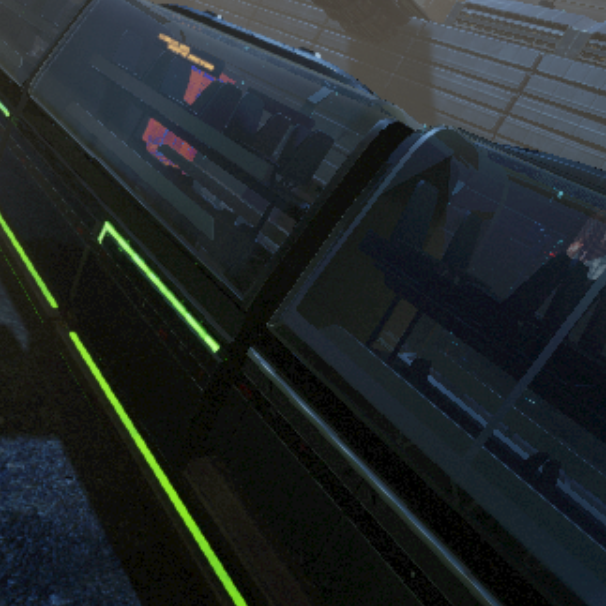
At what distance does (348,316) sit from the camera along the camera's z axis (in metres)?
8.05

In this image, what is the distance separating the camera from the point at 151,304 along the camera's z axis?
7.78m

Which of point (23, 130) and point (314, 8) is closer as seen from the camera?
point (23, 130)

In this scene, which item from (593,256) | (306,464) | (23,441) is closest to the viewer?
(306,464)

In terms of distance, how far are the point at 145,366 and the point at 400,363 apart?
3.37 meters

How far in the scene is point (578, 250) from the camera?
2162cm

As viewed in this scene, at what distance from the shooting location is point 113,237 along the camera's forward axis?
8607mm

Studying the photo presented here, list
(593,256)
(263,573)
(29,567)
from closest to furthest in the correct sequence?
(29,567)
(263,573)
(593,256)

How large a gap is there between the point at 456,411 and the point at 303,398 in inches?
103

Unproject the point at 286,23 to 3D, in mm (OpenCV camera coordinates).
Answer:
(-974, -15972, 32251)

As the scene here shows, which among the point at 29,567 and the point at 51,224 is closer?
the point at 29,567

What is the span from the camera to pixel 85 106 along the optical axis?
39.5 ft

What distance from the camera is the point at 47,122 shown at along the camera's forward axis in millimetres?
10597

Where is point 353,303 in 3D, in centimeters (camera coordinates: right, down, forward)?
(63, -5, 796)

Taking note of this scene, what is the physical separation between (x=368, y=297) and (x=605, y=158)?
56.6 feet

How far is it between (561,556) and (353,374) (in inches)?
78.7

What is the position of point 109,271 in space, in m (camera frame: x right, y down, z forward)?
(-2.81, -0.49, 8.52)

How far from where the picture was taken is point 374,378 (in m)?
5.91

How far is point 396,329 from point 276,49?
599 inches

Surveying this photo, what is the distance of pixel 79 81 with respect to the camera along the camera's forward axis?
38.2 ft

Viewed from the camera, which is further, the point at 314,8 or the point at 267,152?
the point at 314,8

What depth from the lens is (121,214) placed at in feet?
28.2

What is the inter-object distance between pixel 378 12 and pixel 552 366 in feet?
81.8
